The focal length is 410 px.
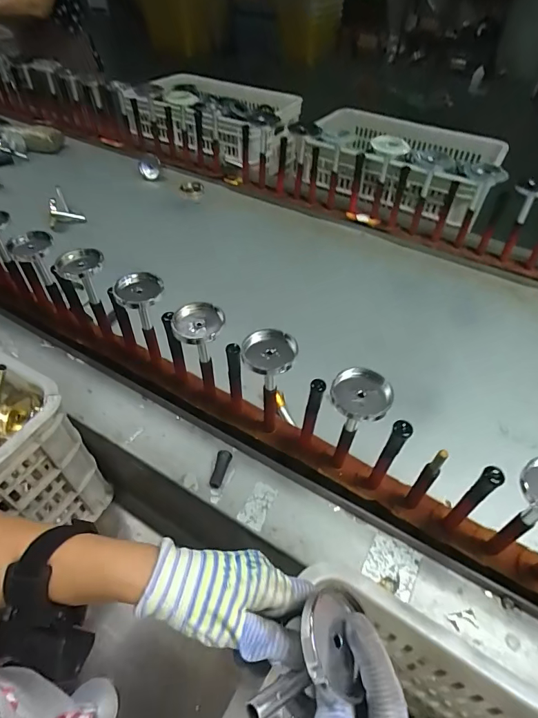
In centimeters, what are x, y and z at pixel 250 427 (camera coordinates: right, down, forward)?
(-2.8, 10.0, 60.1)

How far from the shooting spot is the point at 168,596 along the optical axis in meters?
0.28

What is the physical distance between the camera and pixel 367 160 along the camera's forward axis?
1117 mm

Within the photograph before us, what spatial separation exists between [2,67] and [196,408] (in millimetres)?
2190

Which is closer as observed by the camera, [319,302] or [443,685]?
[443,685]

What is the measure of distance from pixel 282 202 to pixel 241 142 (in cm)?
41.2

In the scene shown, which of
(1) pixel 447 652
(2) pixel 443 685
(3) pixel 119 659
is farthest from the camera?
(3) pixel 119 659

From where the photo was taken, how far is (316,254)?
126.0 cm

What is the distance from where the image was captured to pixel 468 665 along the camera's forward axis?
0.34m

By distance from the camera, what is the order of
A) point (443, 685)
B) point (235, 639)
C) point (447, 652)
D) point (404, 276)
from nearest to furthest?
point (235, 639) → point (447, 652) → point (443, 685) → point (404, 276)

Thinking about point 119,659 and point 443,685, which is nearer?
point 443,685

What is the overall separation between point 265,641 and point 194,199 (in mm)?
1156

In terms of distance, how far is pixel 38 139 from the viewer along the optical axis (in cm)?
149.7

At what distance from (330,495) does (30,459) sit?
383mm

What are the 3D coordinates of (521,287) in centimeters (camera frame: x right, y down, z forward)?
(58.2, -16.4, 94.6)

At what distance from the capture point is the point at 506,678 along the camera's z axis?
0.33m

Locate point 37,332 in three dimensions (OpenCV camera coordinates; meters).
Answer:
(-0.416, -0.048, 0.739)

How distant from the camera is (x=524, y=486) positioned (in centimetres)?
38.7

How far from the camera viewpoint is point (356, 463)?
55.3 cm

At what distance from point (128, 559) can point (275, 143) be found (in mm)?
1530

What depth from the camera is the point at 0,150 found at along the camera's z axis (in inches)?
60.09

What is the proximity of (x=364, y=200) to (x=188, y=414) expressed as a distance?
90.2 cm

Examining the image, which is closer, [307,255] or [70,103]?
[307,255]
